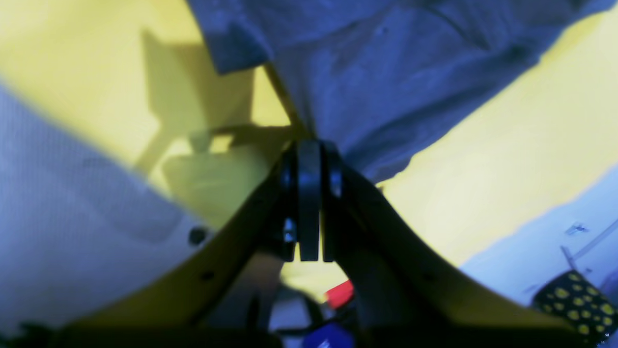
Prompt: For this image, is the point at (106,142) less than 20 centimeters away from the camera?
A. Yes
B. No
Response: A. Yes

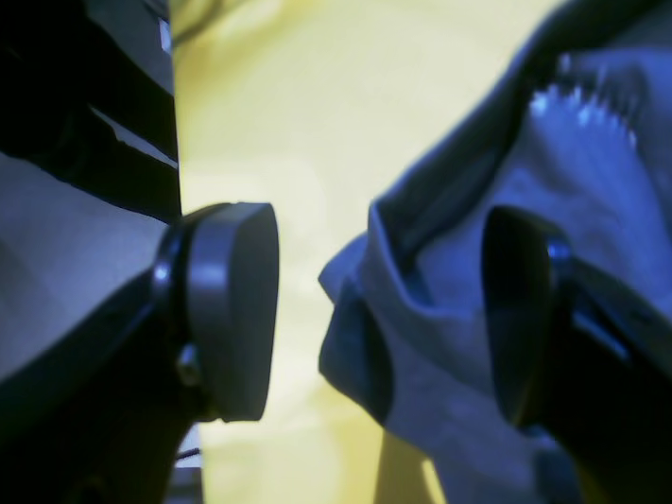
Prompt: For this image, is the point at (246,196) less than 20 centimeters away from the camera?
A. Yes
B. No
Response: B. No

